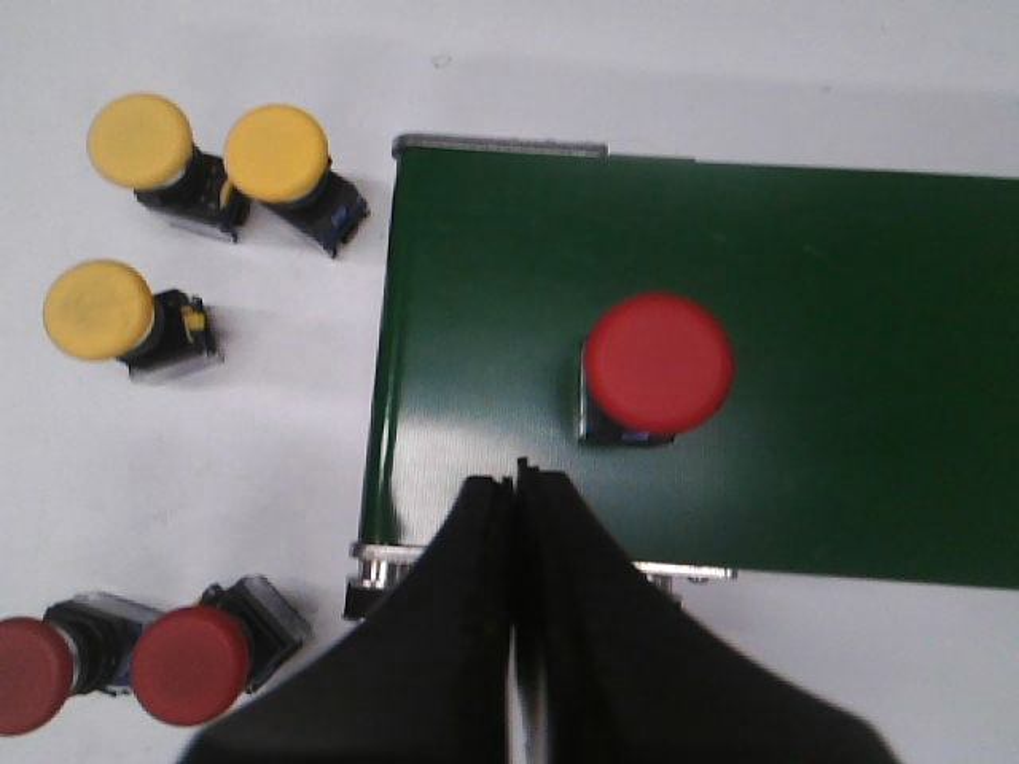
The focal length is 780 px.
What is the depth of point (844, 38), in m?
0.37
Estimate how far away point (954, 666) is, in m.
0.32
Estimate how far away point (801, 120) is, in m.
0.36
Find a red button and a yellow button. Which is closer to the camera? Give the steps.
Red button: pixel (659, 365), depth: about 21.3 cm
Yellow button: pixel (139, 136), depth: about 28.8 cm
Compare the depths: 21.3 < 28.8
Closer to the camera: red button
